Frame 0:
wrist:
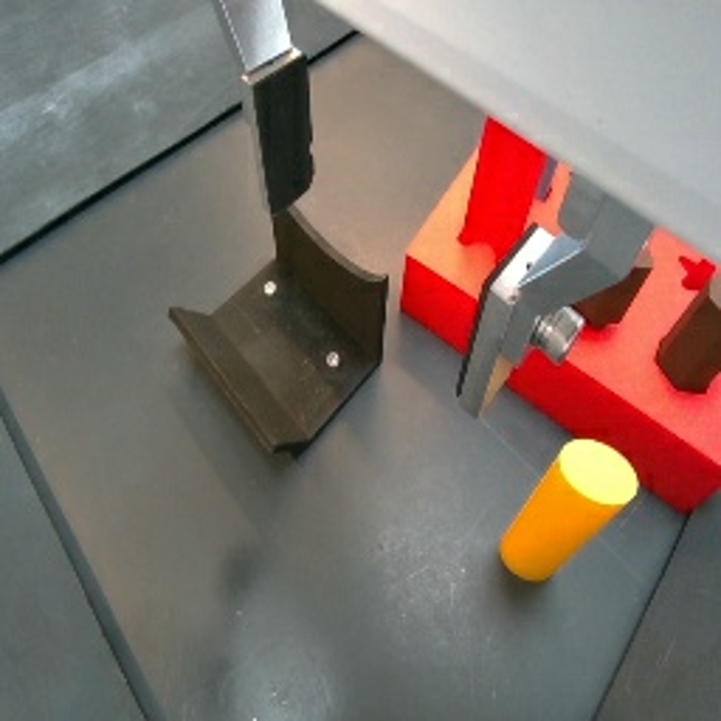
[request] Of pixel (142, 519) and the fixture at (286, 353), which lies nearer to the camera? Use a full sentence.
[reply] Between pixel (142, 519) and the fixture at (286, 353), the one closer to the camera is pixel (142, 519).
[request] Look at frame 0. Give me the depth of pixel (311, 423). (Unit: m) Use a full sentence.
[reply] The range from the camera to pixel (311, 423) is 0.314 m.
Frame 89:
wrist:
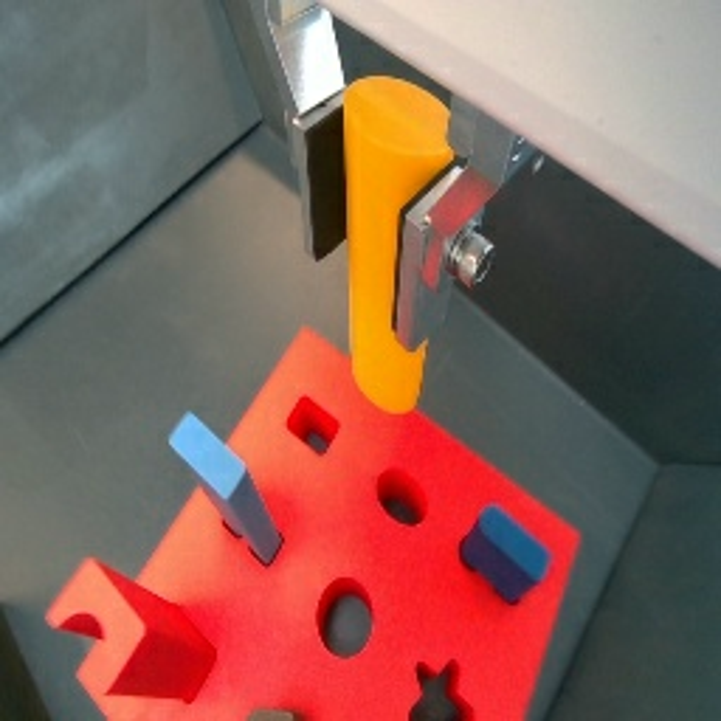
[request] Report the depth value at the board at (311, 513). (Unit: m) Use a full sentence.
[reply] Along the camera's viewing axis, the board at (311, 513) is 0.298 m out.
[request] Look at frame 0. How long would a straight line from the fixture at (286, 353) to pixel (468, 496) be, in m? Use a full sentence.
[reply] The vector from the fixture at (286, 353) to pixel (468, 496) has a length of 0.155 m.
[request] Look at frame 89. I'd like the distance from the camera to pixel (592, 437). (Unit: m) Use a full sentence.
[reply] The estimated depth of pixel (592, 437) from the camera is 0.367 m.
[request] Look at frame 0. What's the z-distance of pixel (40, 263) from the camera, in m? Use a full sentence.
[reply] From the lens, pixel (40, 263) is about 0.388 m away.
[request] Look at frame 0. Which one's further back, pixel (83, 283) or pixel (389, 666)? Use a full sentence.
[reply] Measured from the camera, the farther of pixel (83, 283) and pixel (389, 666) is pixel (83, 283).
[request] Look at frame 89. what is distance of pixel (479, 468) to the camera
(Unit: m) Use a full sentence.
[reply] Along the camera's viewing axis, pixel (479, 468) is 0.307 m out.
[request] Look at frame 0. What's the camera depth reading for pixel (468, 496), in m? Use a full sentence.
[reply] Pixel (468, 496) sits 0.298 m from the camera.
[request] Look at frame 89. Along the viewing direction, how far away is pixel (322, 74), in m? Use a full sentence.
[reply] The depth of pixel (322, 74) is 0.130 m.
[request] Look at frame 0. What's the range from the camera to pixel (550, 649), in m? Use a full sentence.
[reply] Pixel (550, 649) has a depth from the camera of 0.258 m.
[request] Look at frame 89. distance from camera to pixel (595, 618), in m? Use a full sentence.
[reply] In camera coordinates, pixel (595, 618) has a depth of 0.305 m.
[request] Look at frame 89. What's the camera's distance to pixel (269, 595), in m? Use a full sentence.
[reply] The distance from the camera to pixel (269, 595) is 0.278 m.
